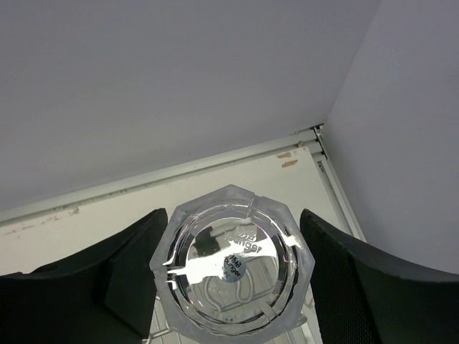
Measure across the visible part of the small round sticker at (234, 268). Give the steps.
Actual span ≈ 1.2 cm
Edges: (232, 282), (236, 255)
Apparent span = √((236 − 232)² + (282 − 255)²) = 27 px
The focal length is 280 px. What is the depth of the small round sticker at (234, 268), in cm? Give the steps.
Distance from the camera = focal length × actual span ÷ apparent span = 280 × 1.2 ÷ 27 = 12.4 cm
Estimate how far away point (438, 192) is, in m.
0.33
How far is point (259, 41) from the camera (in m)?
0.34
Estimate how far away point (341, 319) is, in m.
0.09
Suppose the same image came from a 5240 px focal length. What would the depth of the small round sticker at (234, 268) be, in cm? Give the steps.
Distance from the camera = focal length × actual span ÷ apparent span = 5240 × 1.2 ÷ 27 = 232.9 cm
